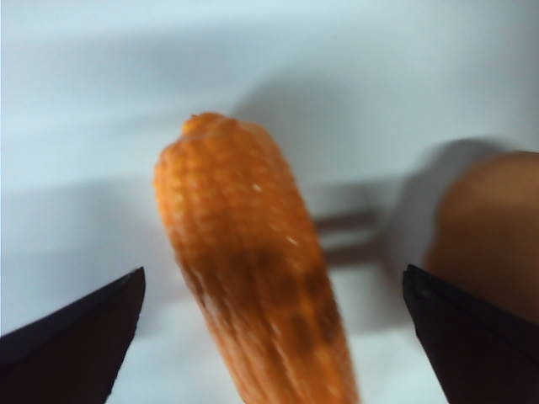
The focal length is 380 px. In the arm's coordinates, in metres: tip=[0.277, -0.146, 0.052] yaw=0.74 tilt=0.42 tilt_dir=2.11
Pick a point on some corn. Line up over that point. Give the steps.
Corn: pixel (253, 269)
Going straight down, the gripper lands at: (275, 279)
Gap right in the picture ~ -0.008 m
Gap up in the picture ~ 0.006 m
Picture right, in the arm's axes = (cos(yaw), sin(yaw)) = (cos(0.74), sin(0.74)) = (0.738, 0.674)
Picture up, in the arm's axes = (-sin(yaw), cos(yaw)) = (-0.674, 0.738)
Move = gap right * picture right + gap up * picture up = -0.008 * (0.738, 0.674) + 0.006 * (-0.674, 0.738) = (-0.010, -0.001) m
Goal = tip + move = (0.277, -0.146) + (-0.010, -0.001) = (0.267, -0.147) m
Length of the move = sqrt((-0.010)**2 + (-0.001)**2) = 0.010 m
Already lined up (within 0.02 m)? 0.010 < 0.02, so yes
